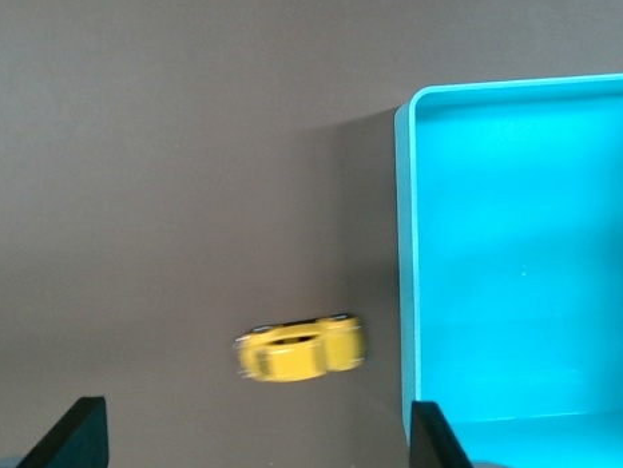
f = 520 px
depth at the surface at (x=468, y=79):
43.4 cm
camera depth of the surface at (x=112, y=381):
47.6 cm
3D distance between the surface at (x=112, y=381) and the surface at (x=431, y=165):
35.0 cm
